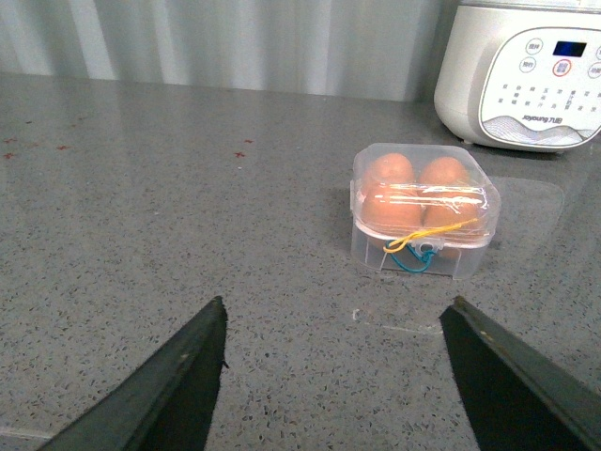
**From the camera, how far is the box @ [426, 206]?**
0.249 m

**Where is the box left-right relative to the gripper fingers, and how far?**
0.076 m to the right

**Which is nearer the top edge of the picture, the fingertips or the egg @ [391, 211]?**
the egg @ [391, 211]

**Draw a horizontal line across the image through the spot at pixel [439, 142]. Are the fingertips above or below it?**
below

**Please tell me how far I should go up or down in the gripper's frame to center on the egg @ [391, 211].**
0.044 m down

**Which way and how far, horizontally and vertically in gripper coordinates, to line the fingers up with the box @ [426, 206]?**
0.076 m to the right, 0.041 m down

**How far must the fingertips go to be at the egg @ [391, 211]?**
0.160 m

